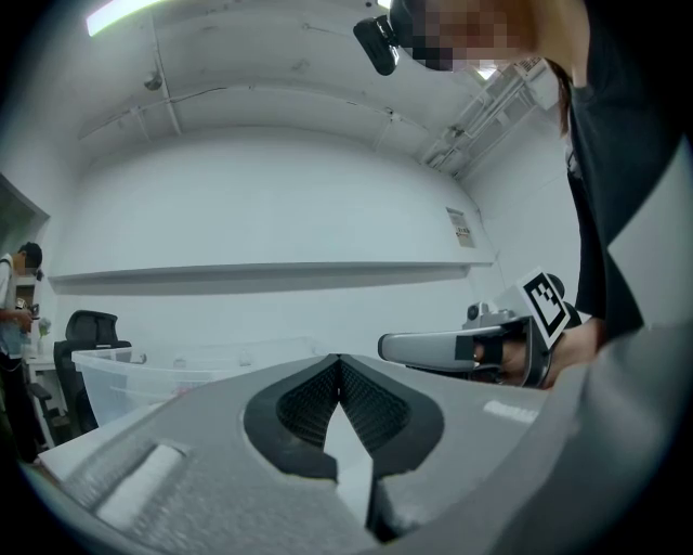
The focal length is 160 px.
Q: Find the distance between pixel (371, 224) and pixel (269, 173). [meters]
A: 0.96 meters
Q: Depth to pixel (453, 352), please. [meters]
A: 0.10 meters
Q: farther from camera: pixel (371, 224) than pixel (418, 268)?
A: No
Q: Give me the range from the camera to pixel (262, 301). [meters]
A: 1.05 meters
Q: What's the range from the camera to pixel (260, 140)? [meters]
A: 1.25 meters
